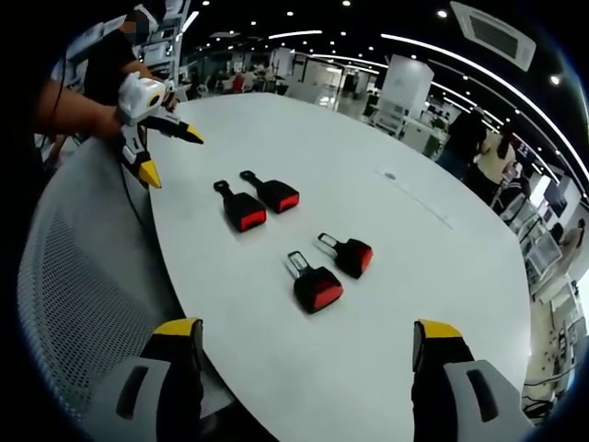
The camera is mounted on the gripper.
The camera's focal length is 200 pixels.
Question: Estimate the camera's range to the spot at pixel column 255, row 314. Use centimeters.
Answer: 22.2 centimeters.

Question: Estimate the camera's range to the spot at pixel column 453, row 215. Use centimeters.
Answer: 49.2 centimeters.

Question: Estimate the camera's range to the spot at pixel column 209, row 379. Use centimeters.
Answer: 15.2 centimeters.

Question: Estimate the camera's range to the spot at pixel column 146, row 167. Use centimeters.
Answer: 22.1 centimeters.

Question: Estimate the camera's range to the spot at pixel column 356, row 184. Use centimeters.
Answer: 47.8 centimeters.

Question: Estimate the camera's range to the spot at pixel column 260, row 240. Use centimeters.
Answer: 30.3 centimeters.

